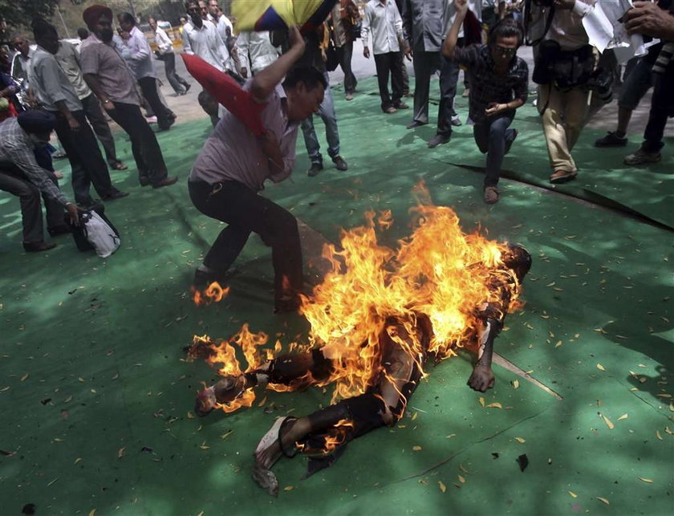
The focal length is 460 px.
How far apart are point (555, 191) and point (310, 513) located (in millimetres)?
4882

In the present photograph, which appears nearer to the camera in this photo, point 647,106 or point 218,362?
point 218,362

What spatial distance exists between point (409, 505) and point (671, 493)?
4.43 ft

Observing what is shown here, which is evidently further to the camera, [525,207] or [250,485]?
[525,207]

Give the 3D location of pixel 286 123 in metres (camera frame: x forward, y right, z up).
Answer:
(3.81, -0.43, 1.13)

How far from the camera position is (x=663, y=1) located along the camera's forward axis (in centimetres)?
524

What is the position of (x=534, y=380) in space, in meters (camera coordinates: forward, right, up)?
(3.13, 1.36, -0.84)

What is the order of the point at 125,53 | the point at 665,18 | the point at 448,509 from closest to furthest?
the point at 448,509, the point at 665,18, the point at 125,53

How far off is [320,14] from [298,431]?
309cm

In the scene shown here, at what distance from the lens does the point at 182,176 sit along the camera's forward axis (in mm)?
8383

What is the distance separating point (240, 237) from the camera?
15.1 ft

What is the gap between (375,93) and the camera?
1224 centimetres

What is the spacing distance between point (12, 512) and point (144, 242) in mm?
3816

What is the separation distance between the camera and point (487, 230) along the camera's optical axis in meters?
5.13

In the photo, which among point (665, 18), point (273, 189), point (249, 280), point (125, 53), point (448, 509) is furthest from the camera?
point (125, 53)

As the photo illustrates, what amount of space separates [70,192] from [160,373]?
21.0 feet

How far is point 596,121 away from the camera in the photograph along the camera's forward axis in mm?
7789

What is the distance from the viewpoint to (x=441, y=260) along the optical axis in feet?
12.6

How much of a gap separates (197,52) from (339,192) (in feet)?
21.5

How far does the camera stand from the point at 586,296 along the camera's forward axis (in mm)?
3881

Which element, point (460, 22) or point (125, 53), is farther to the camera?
point (125, 53)

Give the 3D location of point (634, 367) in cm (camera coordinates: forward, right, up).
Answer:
(312, 204, -75)

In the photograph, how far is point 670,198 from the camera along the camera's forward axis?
5.10 meters
